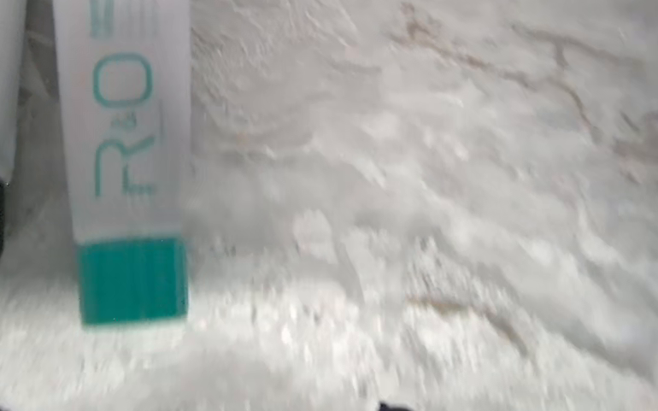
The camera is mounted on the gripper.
[request] Work out how far point column 503, row 312 is from the camera's viewpoint. Answer in mm. A rough figure will do.
[reply] Roughly 195 millimetres.
[request] Straight-line distance, point column 79, row 252 to point column 223, row 2? Answer in mm. A rough figure will do.
[reply] Roughly 86 millimetres.
[request] how far between point column 1, row 191 and point column 503, row 312
Answer in mm. A rough figure will do.
[reply] Roughly 150 millimetres.
[request] How far back is point column 370, row 35 relative to point column 79, row 252, as seen by the camera? Answer in mm. A rough figure will do.
[reply] Roughly 56 millimetres.
[request] From the viewpoint of this shot, is point column 1, row 191 under 290 millimetres away? Reply YES or NO.
[reply] YES.
[request] Need depth of point column 355, row 391 from the camera. Answer in mm. A rough figure will do.
[reply] Roughly 178 millimetres.
[request] Where along the depth axis is point column 266, row 19, counting from the camera? Answer in mm. A rough figure will do.
[reply] Roughly 177 millimetres.
